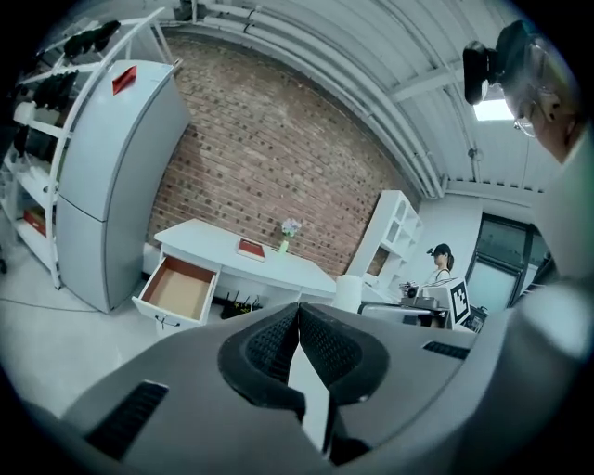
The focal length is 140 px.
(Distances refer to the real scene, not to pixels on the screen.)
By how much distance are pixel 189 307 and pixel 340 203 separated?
1692 mm

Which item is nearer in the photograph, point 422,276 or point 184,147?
point 184,147

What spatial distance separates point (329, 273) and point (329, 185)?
1122 millimetres

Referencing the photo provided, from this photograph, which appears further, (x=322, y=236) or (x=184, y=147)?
(x=322, y=236)

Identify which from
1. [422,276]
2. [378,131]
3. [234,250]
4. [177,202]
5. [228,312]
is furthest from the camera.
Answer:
[422,276]

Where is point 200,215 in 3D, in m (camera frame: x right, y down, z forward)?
(-0.887, -0.194, 1.111)

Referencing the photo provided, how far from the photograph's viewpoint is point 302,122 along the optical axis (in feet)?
4.029

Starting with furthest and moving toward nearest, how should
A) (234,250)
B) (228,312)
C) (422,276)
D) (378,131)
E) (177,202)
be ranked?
1. (422,276)
2. (378,131)
3. (228,312)
4. (177,202)
5. (234,250)

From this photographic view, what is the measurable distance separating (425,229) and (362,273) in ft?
5.705

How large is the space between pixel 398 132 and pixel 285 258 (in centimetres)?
212.4

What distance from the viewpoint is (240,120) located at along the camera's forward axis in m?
1.024

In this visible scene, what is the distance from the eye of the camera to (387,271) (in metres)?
2.045

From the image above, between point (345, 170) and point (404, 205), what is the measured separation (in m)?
0.960

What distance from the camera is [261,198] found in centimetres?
128.2

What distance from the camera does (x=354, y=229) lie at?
5.902ft

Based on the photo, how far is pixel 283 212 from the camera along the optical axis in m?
1.400

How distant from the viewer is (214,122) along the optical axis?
37.29 inches

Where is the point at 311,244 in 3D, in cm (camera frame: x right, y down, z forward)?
(15.3, 8.5, 161.1)

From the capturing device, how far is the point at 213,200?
1.130m

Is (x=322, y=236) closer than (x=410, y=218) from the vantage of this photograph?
Yes

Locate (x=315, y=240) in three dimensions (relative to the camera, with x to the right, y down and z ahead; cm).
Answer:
(19.7, 4.3, 161.7)

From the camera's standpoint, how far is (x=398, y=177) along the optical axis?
1945 mm

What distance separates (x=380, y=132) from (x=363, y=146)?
1.153 feet
